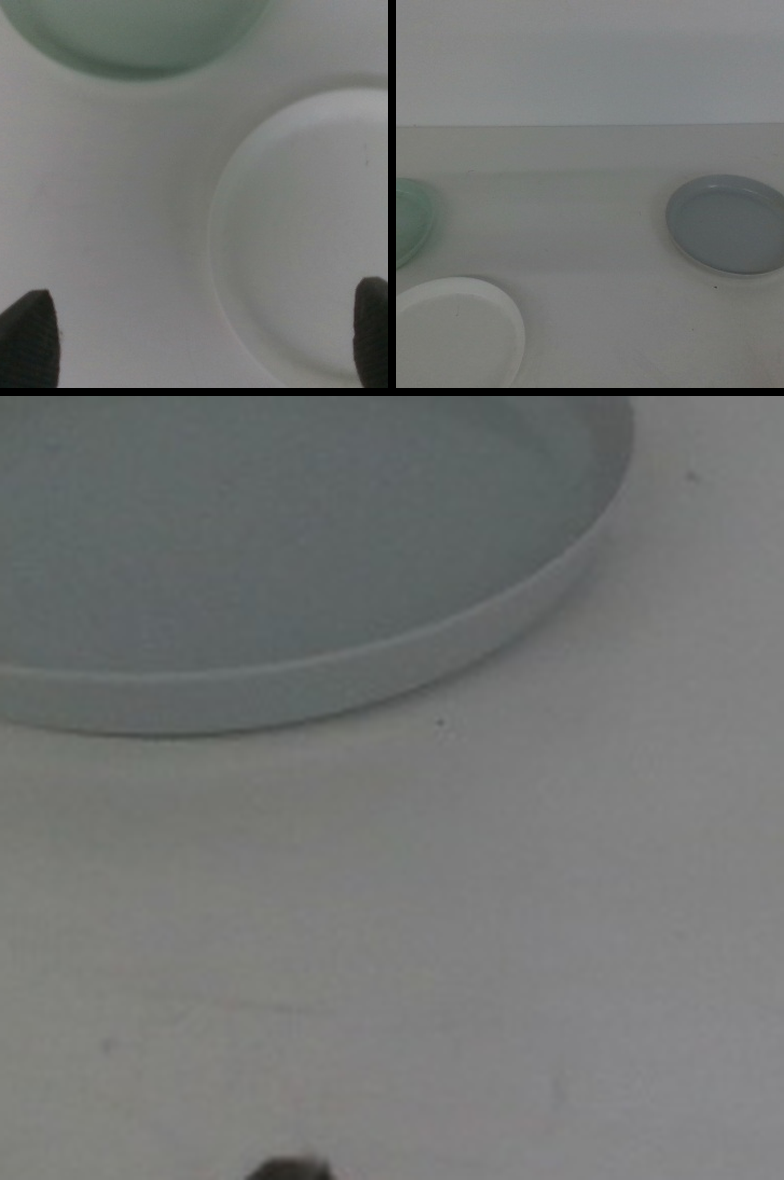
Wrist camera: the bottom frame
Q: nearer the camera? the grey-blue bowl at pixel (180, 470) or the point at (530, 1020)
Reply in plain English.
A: That would be the point at (530, 1020).
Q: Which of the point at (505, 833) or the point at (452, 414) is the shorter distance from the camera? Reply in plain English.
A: I'd say the point at (505, 833).
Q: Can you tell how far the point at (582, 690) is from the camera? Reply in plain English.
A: Depth: 14.4 inches.
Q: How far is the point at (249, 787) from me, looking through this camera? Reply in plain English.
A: 13.7 inches.
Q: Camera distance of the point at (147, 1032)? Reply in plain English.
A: I'd estimate 12.0 inches.
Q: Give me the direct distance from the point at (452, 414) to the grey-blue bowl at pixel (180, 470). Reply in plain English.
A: Approximately 2.6 inches.
